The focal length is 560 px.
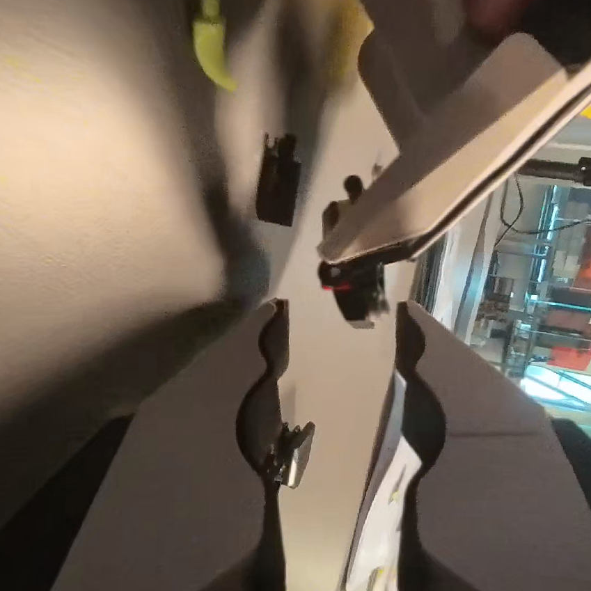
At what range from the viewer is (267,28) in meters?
0.138

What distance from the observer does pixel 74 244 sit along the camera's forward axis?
3.69 inches

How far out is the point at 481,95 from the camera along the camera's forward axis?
120 millimetres

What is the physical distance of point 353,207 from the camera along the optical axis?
0.440ft

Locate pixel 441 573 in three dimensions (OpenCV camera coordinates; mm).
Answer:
(19, 35, 65)

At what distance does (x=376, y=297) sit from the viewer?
0.468ft

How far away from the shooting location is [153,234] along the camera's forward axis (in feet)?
0.363

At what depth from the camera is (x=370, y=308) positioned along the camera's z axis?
14.2cm

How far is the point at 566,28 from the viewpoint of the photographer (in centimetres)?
11.4

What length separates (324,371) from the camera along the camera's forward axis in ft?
0.693
